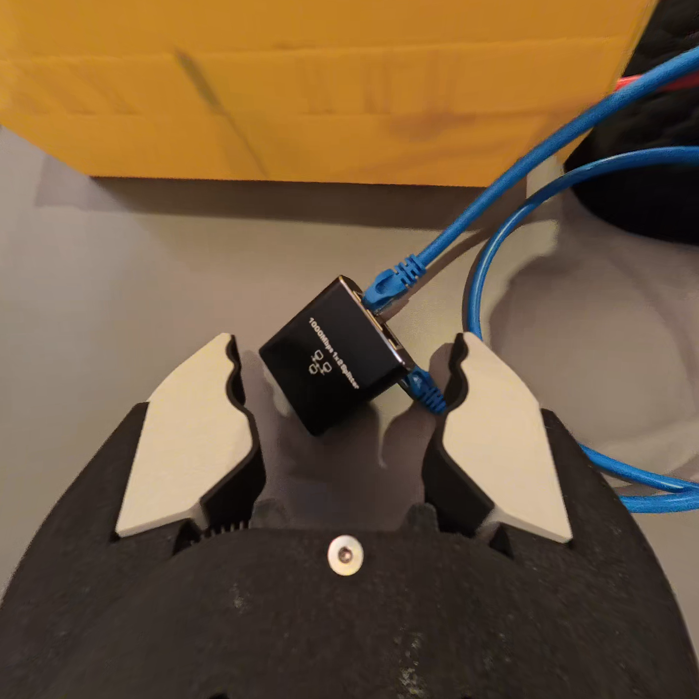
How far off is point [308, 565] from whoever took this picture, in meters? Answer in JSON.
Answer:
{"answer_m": 0.048}
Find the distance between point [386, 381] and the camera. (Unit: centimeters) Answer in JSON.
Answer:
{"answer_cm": 11.8}
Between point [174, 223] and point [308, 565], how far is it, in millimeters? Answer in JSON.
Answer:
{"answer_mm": 207}
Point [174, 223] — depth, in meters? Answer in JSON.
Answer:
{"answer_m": 0.186}
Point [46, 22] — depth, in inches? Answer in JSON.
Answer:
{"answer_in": 3.8}
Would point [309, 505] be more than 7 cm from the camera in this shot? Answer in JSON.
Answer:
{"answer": true}
